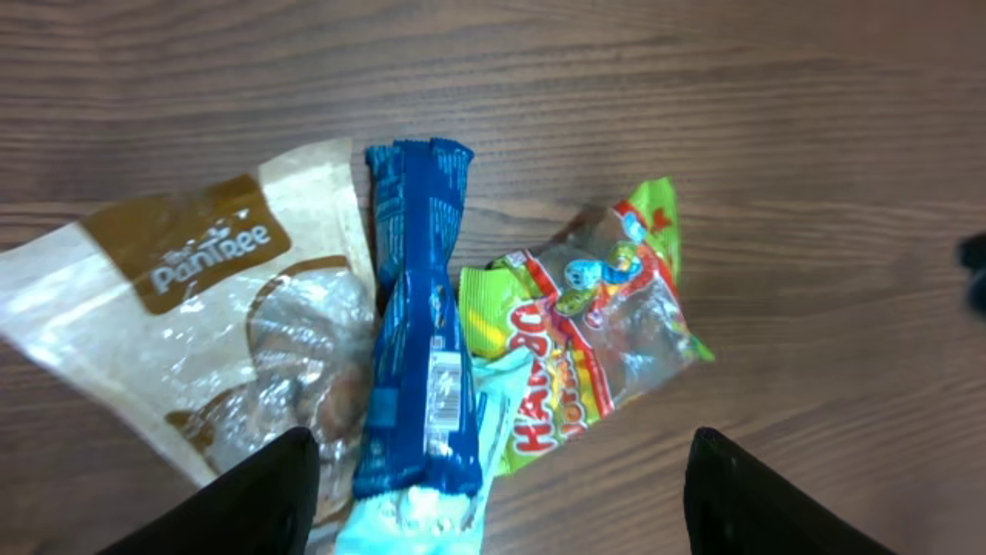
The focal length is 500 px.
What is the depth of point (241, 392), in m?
0.23
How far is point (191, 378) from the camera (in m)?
0.22
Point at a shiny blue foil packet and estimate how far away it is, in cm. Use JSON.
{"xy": [419, 430], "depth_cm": 22.8}
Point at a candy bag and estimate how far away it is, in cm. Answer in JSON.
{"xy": [573, 299], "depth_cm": 29.0}
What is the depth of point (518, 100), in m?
0.32
